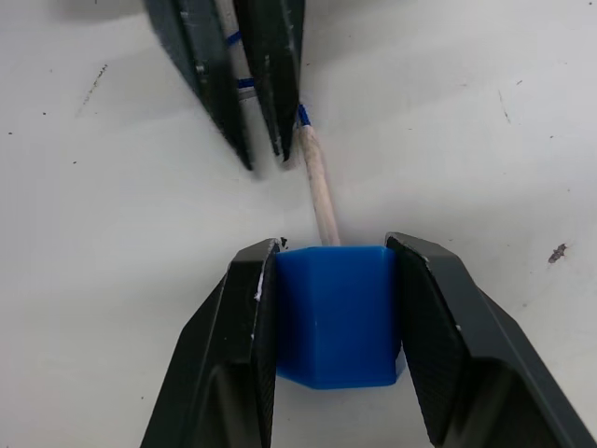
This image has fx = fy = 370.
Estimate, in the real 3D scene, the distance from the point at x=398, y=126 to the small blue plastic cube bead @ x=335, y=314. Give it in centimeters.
Going straight from the point at x=398, y=126 to the small blue plastic cube bead @ x=335, y=314 covers 6.5 cm.

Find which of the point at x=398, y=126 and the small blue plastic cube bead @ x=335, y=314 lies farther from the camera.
Between the small blue plastic cube bead @ x=335, y=314 and the point at x=398, y=126, the one that lies farther from the camera is the point at x=398, y=126.

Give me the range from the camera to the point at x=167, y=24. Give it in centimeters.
Relative to the camera, the point at x=167, y=24 sits at a depth of 8.1 cm.

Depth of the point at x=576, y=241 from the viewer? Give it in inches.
The point at x=576, y=241 appears at a camera distance of 4.1 in.

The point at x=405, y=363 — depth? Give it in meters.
The point at x=405, y=363 sits 0.087 m from the camera.

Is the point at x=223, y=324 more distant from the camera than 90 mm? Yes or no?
no

